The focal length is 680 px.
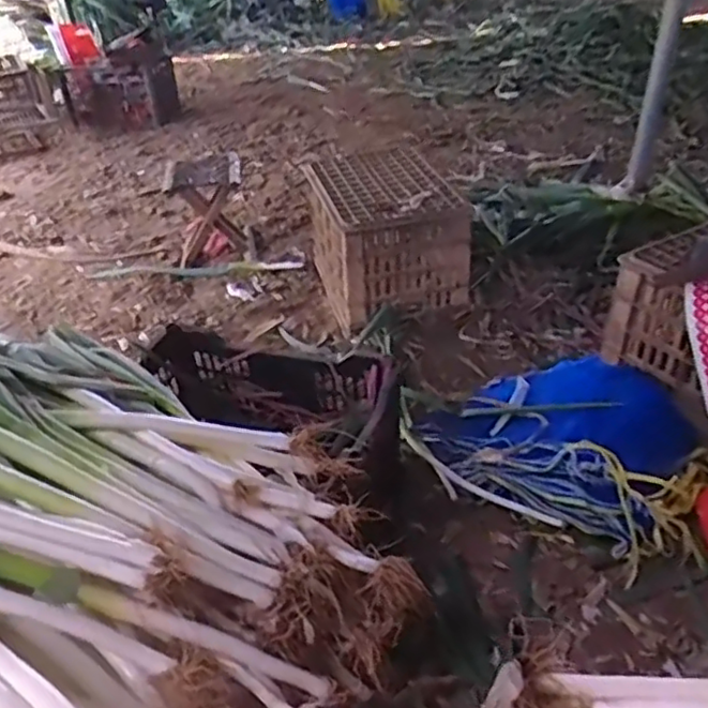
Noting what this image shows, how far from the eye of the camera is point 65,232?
2.334 m

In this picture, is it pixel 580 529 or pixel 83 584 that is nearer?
pixel 83 584

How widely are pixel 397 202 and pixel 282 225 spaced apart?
74.2cm

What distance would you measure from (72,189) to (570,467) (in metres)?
2.245

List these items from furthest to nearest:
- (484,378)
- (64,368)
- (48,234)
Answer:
1. (48,234)
2. (484,378)
3. (64,368)

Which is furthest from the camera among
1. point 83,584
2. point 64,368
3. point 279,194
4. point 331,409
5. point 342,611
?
point 279,194

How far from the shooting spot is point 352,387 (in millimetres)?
1219

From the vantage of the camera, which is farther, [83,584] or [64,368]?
[64,368]

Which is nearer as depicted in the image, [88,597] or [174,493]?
[88,597]

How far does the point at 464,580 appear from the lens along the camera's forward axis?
1.121m

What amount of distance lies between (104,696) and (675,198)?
209.5 centimetres

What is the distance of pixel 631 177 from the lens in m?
2.303

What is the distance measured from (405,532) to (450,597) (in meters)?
0.124

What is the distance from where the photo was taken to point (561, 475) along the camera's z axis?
1.190m

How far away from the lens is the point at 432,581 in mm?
1109

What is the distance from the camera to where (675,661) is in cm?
99.3

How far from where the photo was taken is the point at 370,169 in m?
1.857

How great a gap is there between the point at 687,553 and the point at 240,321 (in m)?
1.183

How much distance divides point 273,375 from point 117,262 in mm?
1155

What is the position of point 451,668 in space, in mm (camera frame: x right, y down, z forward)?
(137, 444, 951)

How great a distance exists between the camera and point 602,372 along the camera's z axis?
1.429 m

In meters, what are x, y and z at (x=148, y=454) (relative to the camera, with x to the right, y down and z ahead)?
(-0.263, 0.129, 0.865)

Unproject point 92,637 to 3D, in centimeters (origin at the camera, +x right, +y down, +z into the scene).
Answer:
(-24.8, 26.9, 63.7)
